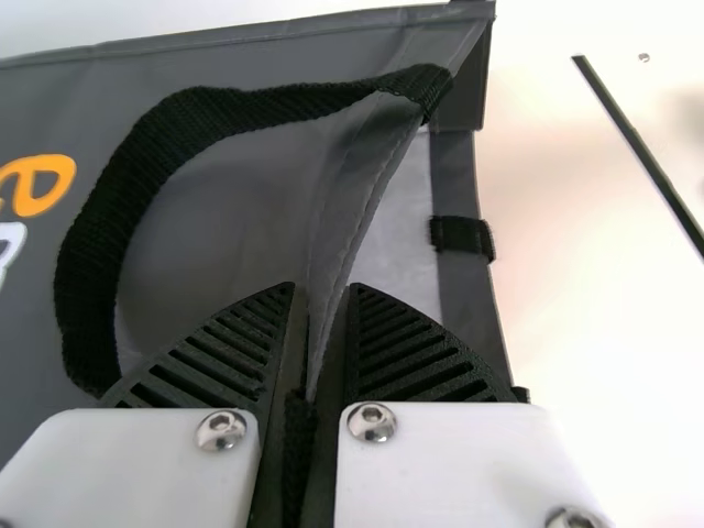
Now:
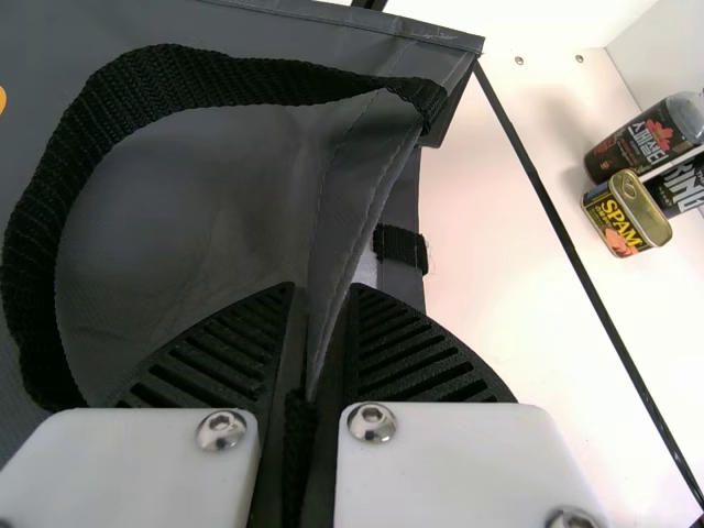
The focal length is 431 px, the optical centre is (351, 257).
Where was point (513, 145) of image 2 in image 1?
[637, 155]
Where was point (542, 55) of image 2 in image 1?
[677, 46]
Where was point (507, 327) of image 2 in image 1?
[632, 364]
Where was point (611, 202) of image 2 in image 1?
out of view
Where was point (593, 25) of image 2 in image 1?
out of view
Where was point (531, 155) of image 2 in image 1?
[662, 164]
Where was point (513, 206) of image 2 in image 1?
[637, 224]
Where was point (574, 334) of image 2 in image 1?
out of view
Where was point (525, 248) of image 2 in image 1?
[655, 271]
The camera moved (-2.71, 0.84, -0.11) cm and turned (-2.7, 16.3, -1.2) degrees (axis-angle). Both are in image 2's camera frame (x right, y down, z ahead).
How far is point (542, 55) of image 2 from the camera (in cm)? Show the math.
Same point in image 1: (677, 46)
Lens distortion: small
With the camera's turn undone = (677, 46) rotated by (2.7, -16.3, 1.2) degrees = (523, 59)
Disparity in x = 523 - 542 = -19 px
Pixels from centre = 523 - 351 = 172 px
Depth = (focal length × move right - pixels from centre × move ahead) / disparity = (431 × (-2.71) - 172 × (-0.11)) / (-19) = (-1168.01 - (-18.92)) / (-19) = -1149.09 / (-19) = 60.5 cm
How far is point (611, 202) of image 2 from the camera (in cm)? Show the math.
Same point in image 1: out of view, so can't triangulate
Depth by eye ≈ 50.3 cm
